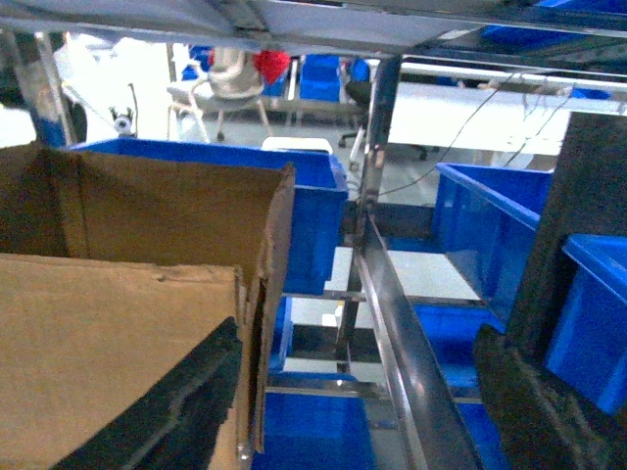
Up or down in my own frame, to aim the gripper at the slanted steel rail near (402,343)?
down
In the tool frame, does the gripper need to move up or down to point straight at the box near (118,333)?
down
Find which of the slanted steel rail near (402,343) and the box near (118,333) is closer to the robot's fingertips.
box
